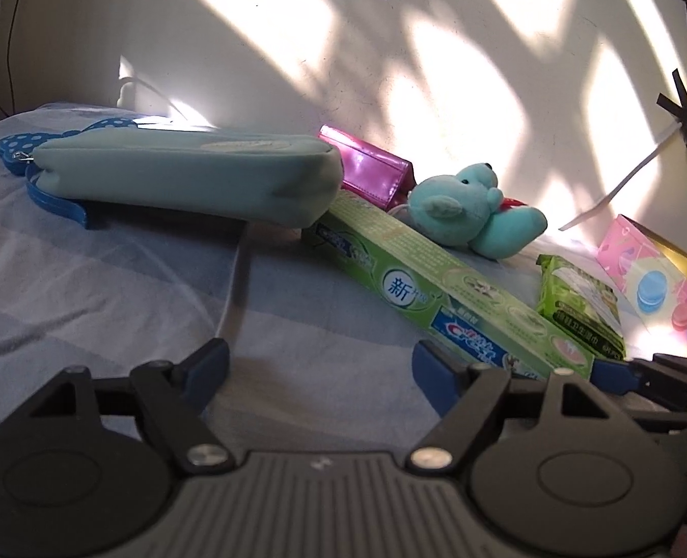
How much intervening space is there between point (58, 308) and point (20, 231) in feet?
0.276

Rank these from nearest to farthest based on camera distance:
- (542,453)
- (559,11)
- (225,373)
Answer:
(542,453)
(225,373)
(559,11)

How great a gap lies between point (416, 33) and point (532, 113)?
0.171 meters

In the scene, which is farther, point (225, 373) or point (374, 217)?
point (374, 217)

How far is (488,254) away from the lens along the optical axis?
11.83 inches

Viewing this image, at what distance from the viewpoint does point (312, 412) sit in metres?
0.148

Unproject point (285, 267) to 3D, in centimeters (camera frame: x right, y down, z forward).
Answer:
(-3.4, -0.7, 22.3)

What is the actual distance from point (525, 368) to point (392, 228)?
0.116 m

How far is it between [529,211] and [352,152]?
0.163 m

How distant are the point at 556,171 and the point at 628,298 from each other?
0.190 meters

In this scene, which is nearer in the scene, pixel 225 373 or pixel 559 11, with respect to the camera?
pixel 225 373

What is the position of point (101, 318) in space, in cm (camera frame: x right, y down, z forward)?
(-11.1, 2.0, 14.9)

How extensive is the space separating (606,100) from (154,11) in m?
0.586

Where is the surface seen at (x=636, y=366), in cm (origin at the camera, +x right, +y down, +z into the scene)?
(18.0, 5.6, 17.7)

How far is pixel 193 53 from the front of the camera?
14.58 inches

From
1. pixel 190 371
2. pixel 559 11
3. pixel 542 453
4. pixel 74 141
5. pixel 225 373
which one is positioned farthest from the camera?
pixel 559 11

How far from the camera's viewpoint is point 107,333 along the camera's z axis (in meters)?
0.145

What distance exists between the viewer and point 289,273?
8.61 inches

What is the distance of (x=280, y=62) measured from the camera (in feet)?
1.245

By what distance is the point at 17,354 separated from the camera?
11.5 cm

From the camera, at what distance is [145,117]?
396 millimetres

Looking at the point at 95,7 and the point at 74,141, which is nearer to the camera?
the point at 74,141

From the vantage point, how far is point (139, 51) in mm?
364
